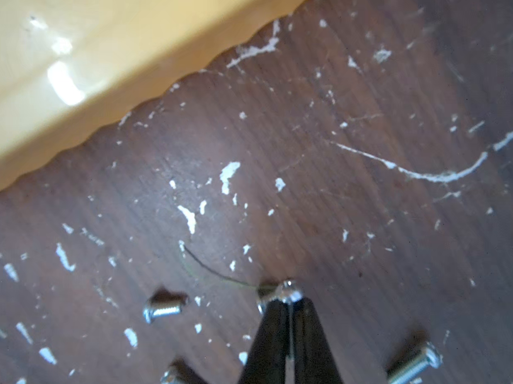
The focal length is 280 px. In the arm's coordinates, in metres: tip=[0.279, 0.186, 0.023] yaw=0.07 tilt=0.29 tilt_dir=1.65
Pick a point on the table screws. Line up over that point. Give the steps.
Table screws: pixel (163, 309)
Spot straight below the gripper: (286, 293)
Gap right in the image ≈ -0.049 m
Gap up in the image ≈ -0.007 m
Image right, in the arm's axes = (cos(yaw), sin(yaw)) = (cos(0.07), sin(0.07)) = (0.998, 0.070)
Image up, in the arm's axes = (-sin(yaw), cos(yaw)) = (-0.070, 0.998)
Move = gap right × image right + gap up × image up = -0.049 × (0.998, 0.070) + (-0.007) × (-0.070, 0.998) = (-0.048, -0.010) m
Target = tip + move = (0.279, 0.186) + (-0.048, -0.010) = (0.231, 0.176) m
Length of the move = √((-0.048)² + (-0.010)²) = 0.049 m
Lined up before moving (within 0.02 m)? 0.049 ≥ 0.02, so no
